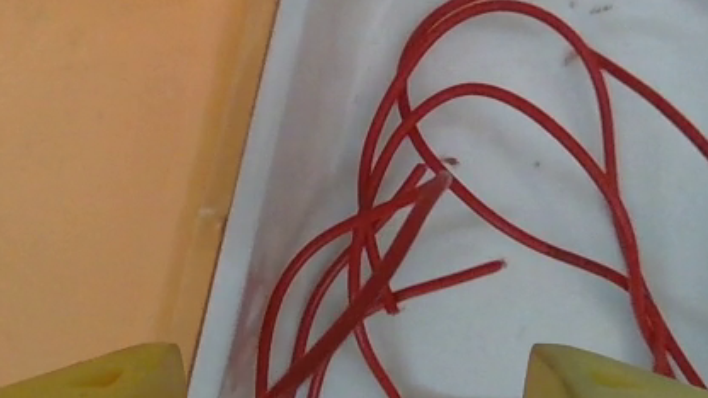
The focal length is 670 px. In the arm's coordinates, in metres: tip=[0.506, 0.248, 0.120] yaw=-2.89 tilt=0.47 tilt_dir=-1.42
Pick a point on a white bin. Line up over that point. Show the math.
White bin: at (300, 39)
Where the gripper would land: (337, 262)
Offset right in the picture: about -0.009 m
Offset up in the picture: about 0.052 m
Picture right, in the arm's axes = (cos(yaw), sin(yaw)) = (cos(-2.89), sin(-2.89)) = (-0.969, -0.249)
Picture up, in the arm's axes = (-sin(yaw), cos(yaw)) = (0.249, -0.969)
Move = offset right * picture right + offset up * picture up = -0.009 * (-0.969, -0.249) + 0.052 * (0.249, -0.969) = (0.022, -0.048) m
Target = tip + move = (0.506, 0.248) + (0.022, -0.048) = (0.528, 0.200) m
Length of the move = sqrt(0.022^2 + (-0.048)^2) = 0.053 m
Lined up to begin with (within 0.02 m)? 0.053 >= 0.02, so no
